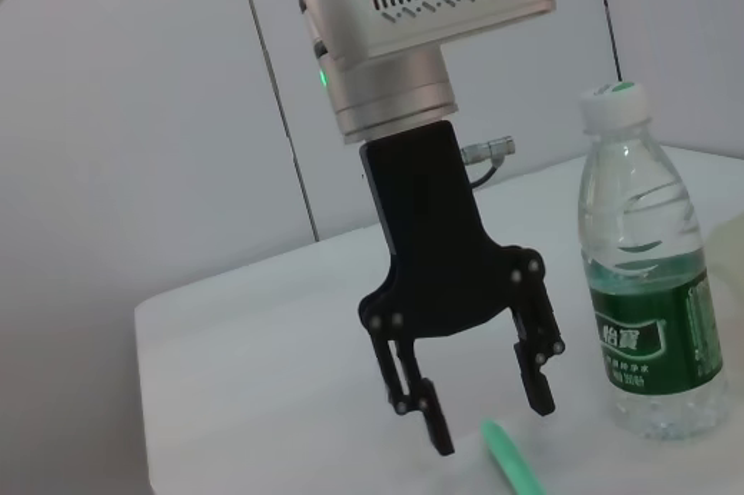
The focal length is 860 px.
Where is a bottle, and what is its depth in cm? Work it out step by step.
Location: (644, 282)
Opposite edges: (613, 84), (675, 436)
Span in pixels = sqrt((675 - 613)**2 + (436 - 84)**2) = 357 px
Actual span ~ 17.7 cm
Depth = focal length * actual span / span in pixels = 860 * 17.7 / 357 = 42.6 cm
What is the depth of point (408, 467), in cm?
47.0
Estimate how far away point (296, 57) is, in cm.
93.7
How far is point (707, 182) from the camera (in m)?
0.86
